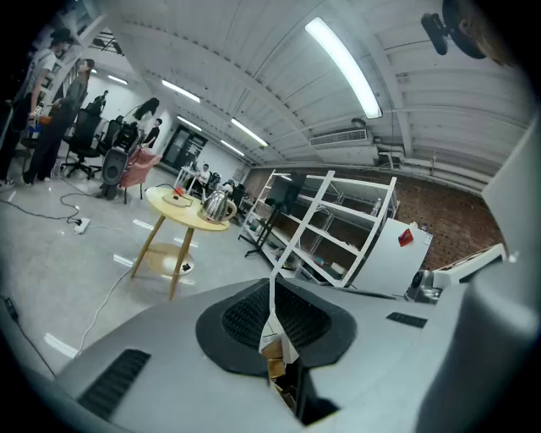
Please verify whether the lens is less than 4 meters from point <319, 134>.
yep
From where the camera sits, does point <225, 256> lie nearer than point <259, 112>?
yep
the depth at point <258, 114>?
2.81 meters
